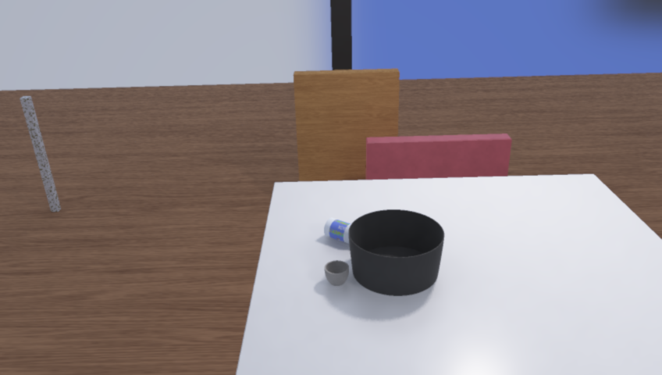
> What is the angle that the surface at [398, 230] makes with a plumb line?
5 degrees
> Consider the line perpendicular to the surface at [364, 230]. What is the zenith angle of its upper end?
86 degrees
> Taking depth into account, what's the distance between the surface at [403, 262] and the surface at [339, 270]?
16 cm
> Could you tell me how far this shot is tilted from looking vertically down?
64 degrees
